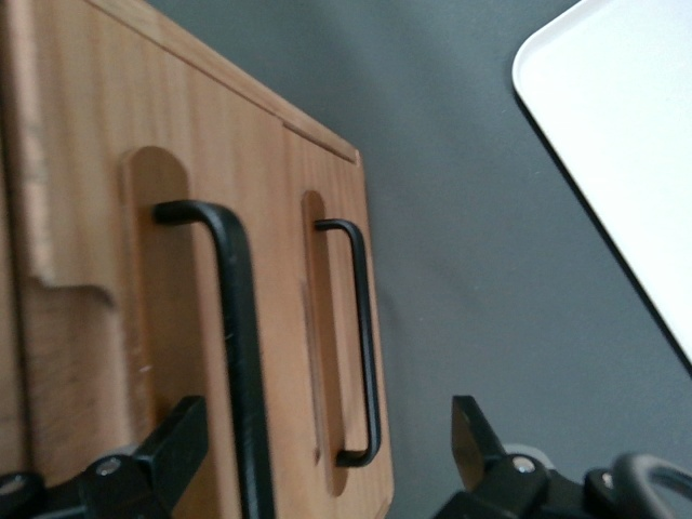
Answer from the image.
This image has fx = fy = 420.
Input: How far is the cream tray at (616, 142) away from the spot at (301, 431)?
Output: 32.8 cm
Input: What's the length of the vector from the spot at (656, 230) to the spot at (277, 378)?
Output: 31.4 cm
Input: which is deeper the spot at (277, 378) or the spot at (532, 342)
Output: the spot at (532, 342)
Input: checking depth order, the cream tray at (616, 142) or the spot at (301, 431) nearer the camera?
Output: the spot at (301, 431)
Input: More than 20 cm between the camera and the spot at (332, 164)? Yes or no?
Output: yes
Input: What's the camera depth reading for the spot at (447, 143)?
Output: 38.4 cm
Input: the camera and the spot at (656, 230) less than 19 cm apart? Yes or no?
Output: no
